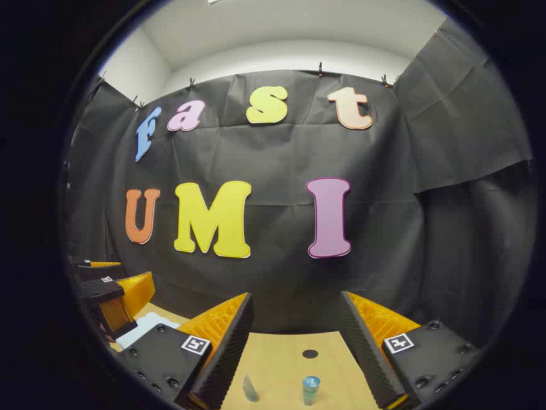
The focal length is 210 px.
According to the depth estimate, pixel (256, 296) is 75.0 centimetres from the camera.
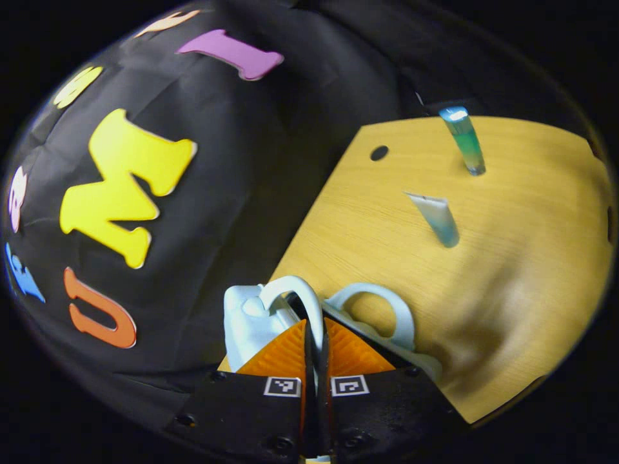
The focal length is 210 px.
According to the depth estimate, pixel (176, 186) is 27.0 centimetres from the camera.
